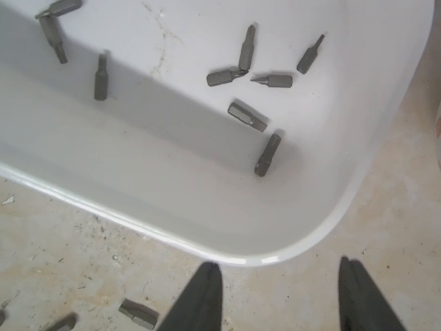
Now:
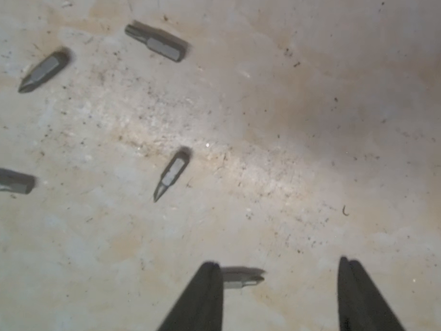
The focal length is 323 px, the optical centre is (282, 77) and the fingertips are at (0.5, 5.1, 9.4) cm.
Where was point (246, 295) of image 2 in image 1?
out of view
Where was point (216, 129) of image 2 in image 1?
out of view
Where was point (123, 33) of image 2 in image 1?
[117, 307]
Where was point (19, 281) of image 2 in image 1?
out of view
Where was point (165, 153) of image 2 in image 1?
out of view
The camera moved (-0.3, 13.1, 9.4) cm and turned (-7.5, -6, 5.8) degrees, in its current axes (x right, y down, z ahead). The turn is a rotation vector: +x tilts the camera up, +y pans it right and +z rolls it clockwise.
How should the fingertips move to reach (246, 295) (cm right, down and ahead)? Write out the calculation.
Match in image 1: out of view, so can't triangulate
Depth ≈ 16.3 cm
Right of the camera ≈ -1.8 cm
Down from the camera ≈ 10.2 cm
Offset = (right, down, depth) - fingertips = (-1.8, 10.2, 16.3) - (0.5, 5.1, 9.4) = (-2.3, 5.1, 6.9) cm
Between the fingers? no
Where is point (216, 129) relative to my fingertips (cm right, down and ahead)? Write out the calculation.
Match in image 1: out of view, so can't triangulate
Depth ≈ 14.3 cm
Right of the camera = (x - centre x) · depth / focal length = (216 - 282) · 14.3 / 323 = -2.9 cm
Down from the camera = (y - centre y) · depth / focal length = (129 - 77) · 14.3 / 323 = 2.3 cm
Offset = (right, down, depth) - fingertips = (-2.9, 2.3, 14.3) - (0.5, 5.1, 9.4) = (-3.4, -2.8, 4.9) cm
Between the fingers? no
